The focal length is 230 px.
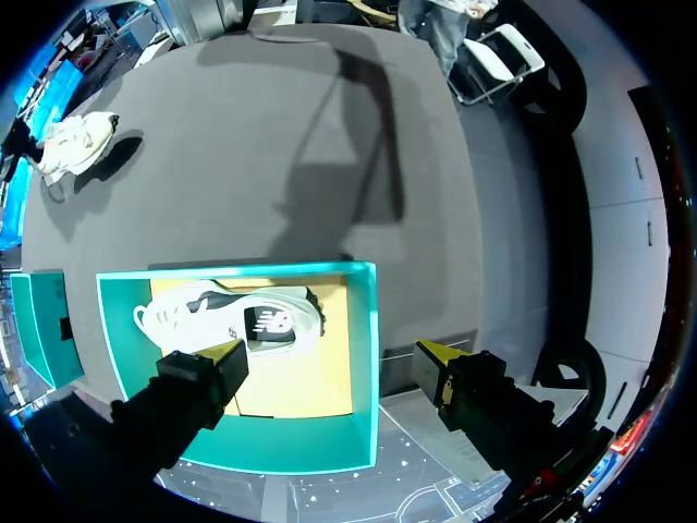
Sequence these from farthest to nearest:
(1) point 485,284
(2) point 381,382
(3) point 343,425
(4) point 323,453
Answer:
1. (1) point 485,284
2. (2) point 381,382
3. (3) point 343,425
4. (4) point 323,453

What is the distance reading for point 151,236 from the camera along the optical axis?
12.46 inches

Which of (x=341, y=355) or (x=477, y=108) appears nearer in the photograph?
(x=341, y=355)

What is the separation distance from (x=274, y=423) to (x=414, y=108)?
671 millimetres

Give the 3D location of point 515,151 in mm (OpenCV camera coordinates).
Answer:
(1437, -896, 1331)

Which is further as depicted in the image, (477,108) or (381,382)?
(477,108)

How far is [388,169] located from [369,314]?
264 mm

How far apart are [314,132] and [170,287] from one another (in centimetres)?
36.9

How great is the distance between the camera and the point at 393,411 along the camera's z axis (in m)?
0.317

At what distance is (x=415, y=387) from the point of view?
1.277ft

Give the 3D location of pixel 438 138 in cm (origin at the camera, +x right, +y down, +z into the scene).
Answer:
(20.0, -25.0, 39.6)

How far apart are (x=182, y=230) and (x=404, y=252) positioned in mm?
387

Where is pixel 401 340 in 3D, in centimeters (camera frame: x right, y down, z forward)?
(10.7, 14.1, 38.4)

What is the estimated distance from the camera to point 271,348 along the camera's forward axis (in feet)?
0.886

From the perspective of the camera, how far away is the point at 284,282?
0.350 metres

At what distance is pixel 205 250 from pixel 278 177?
0.171 metres

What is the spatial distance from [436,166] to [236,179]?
36.6cm

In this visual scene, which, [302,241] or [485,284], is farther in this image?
[485,284]

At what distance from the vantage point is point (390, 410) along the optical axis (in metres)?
0.324

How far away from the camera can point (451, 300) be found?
399 mm

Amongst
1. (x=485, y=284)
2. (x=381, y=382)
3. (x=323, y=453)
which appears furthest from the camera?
(x=485, y=284)

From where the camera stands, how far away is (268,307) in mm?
301

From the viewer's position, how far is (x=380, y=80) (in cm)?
37.7
